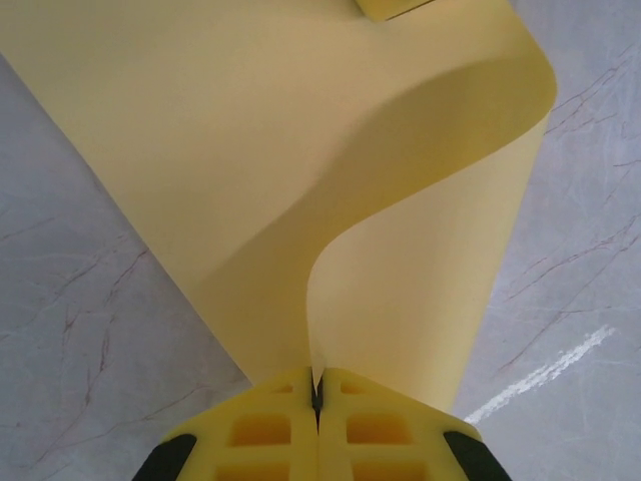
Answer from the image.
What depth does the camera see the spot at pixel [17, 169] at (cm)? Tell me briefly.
Looks like 8.1 centimetres.
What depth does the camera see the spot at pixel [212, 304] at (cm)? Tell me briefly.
Looks like 9.4 centimetres.
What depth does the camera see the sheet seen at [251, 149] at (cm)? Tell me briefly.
Looks like 9.0 centimetres.
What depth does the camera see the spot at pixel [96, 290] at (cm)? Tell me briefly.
Looks like 8.8 centimetres.
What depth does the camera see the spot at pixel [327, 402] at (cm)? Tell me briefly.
Looks like 7.3 centimetres.
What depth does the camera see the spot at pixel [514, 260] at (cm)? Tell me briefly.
Looks like 11.2 centimetres.
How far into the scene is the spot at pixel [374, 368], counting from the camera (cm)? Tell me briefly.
Looks like 10.3 centimetres.
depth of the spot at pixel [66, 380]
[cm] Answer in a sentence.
It's 8.9 centimetres away.
